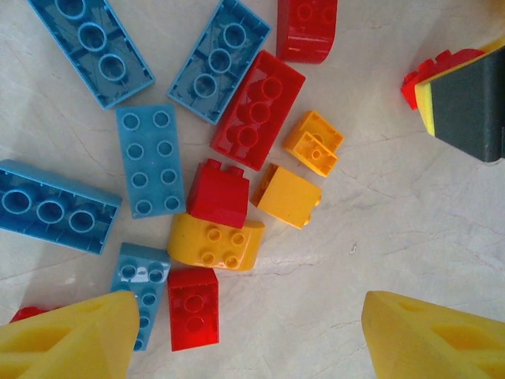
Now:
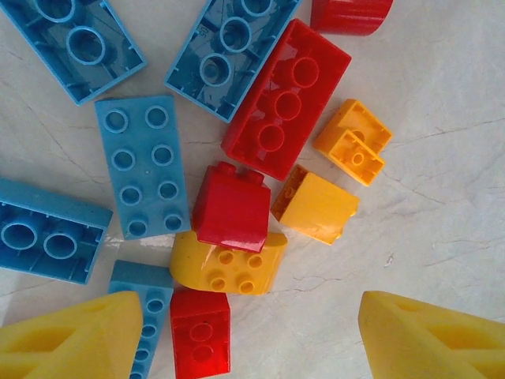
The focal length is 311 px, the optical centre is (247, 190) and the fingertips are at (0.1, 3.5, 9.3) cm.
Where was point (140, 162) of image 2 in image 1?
[147, 154]
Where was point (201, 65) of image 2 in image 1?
[195, 82]
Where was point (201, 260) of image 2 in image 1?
[194, 238]
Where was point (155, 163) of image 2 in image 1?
[159, 154]
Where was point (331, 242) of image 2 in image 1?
[301, 226]
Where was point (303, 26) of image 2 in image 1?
[269, 55]
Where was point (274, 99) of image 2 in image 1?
[249, 107]
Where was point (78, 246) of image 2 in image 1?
[95, 223]
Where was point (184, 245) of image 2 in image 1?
[180, 226]
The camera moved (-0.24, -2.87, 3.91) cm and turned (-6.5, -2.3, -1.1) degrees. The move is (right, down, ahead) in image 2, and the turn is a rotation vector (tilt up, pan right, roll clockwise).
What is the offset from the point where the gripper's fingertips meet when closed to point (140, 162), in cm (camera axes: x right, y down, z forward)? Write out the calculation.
In image 1: (147, 154)
Lens distortion: small
Corrected for the turn = (147, 154) rotated by (6.5, 2.3, 1.1) degrees = (160, 116)
Shift in y = 116 − 162 = -46 px
Pixels from centre = 116 − 190 = -74 px
Depth = (focal length × move down − pixels from centre × move ahead) ÷ shift = (311 × (-2.87) − (-74) × 3.91) ÷ (-46) = (-892.57 − (-289.34)) ÷ (-46) = -603.23 ÷ (-46) = 13.1 cm
Right of the camera = (x − centre x) × depth ÷ focal length = (140 − 247) × 13.1 ÷ 311 = -4.5 cm
Down from the camera = (y − centre y) × depth ÷ focal length = (162 − 190) × 13.1 ÷ 311 = -1.2 cm
Offset = (right, down, depth) − fingertips = (-4.5, -1.2, 13.1) − (0.1, 3.5, 9.3) = (-4.6, -4.7, 3.8) cm
Would closing now pinch that exact spot? no
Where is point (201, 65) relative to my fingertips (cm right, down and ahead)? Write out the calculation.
In image 1: (195, 82)
Lens distortion: small
Corrected for the turn = (195, 82) rotated by (6.5, 2.3, 1.1) degrees = (208, 41)
Shift in y = 41 − 65 = -24 px
Pixels from centre = 41 − 190 = -149 px
Depth = (focal length × move down − pixels from centre × move ahead) ÷ shift = (311 × (-2.87) − (-149) × 3.91) ÷ (-24) = (-892.57 − (-582.59)) ÷ (-24) = -309.98 ÷ (-24) = 12.9 cm
Right of the camera = (x − centre x) × depth ÷ focal length = (201 − 247) × 12.9 ÷ 311 = -1.9 cm
Down from the camera = (y − centre y) × depth ÷ focal length = (65 − 190) × 12.9 ÷ 311 = -5.2 cm
Offset = (right, down, depth) − fingertips = (-1.9, -5.2, 12.9) − (0.1, 3.5, 9.3) = (-2.0, -8.7, 3.6) cm
Would closing now pinch that exact spot? no
